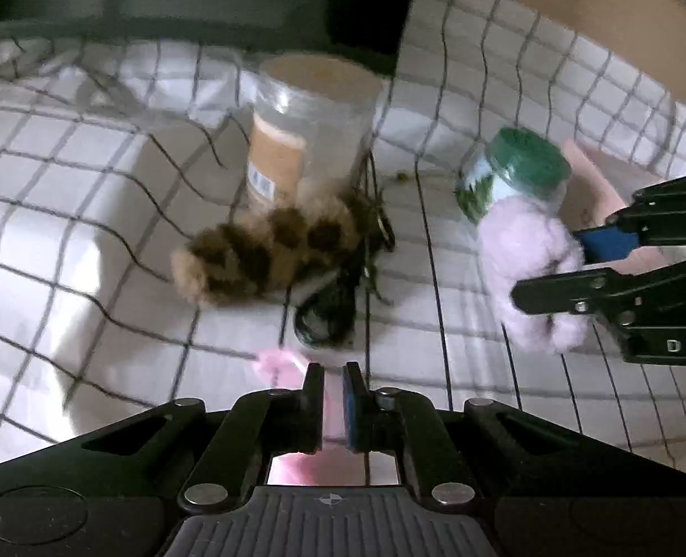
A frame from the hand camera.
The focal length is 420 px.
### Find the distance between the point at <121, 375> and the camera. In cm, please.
18.1

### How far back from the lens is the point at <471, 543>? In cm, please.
4.9

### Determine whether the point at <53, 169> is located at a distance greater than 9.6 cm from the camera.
yes

